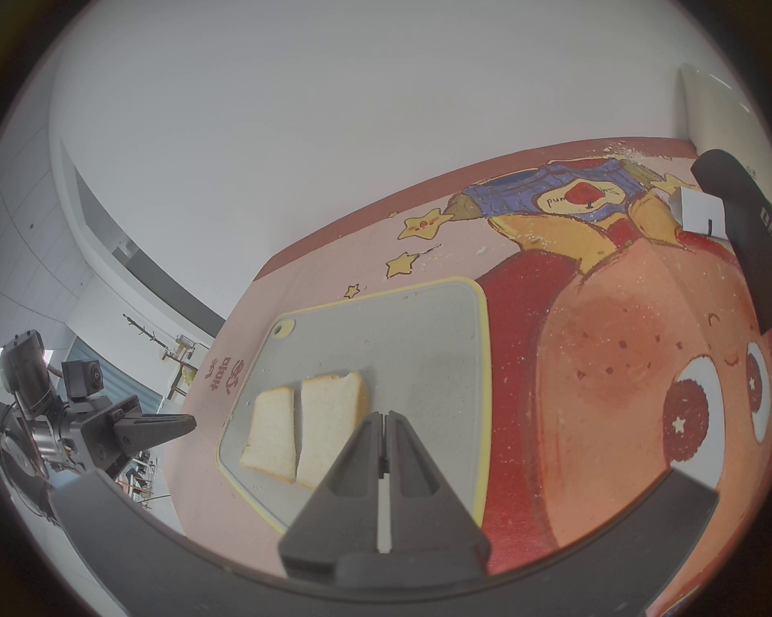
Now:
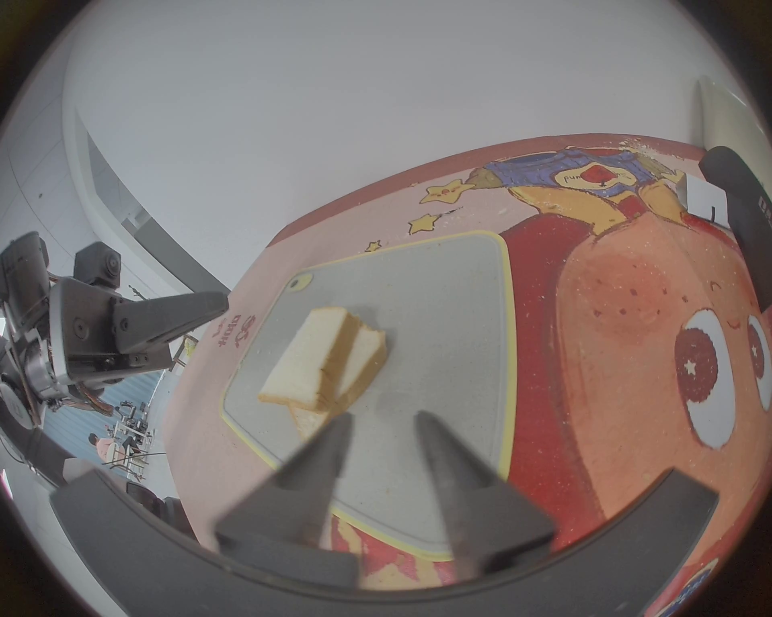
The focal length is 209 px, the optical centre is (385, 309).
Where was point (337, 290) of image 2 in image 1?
[318, 342]
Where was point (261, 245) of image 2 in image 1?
[249, 276]
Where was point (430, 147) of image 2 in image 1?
[407, 172]
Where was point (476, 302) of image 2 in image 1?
[452, 367]
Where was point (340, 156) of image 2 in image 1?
[318, 187]
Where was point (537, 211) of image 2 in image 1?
[518, 247]
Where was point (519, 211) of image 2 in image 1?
[499, 248]
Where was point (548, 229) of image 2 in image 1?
[530, 271]
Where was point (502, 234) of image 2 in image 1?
[480, 280]
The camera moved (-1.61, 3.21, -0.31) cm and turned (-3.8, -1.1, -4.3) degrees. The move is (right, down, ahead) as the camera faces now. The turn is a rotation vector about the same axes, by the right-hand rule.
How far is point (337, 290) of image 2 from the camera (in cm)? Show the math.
Same point in image 1: (318, 342)
Lens distortion: small
Without the rotation = (318, 342) rotated by (3.8, 1.1, 4.3) degrees = (321, 323)
Shift in y = 323 - 290 = 33 px
Pixels from centre = 323 - 309 = 14 px
Depth = (focal length × move down - pixels from centre × move ahead) / shift = (209 × 3.21 - 14 × (-0.31)) / 33 = (670.89 - (-4.34)) / 33 = 675.23 / 33 = 20.5 cm
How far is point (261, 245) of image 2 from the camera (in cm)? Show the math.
Same point in image 1: (249, 276)
Lens distortion: too large to triangulate
Estimated depth ≈ 66.2 cm
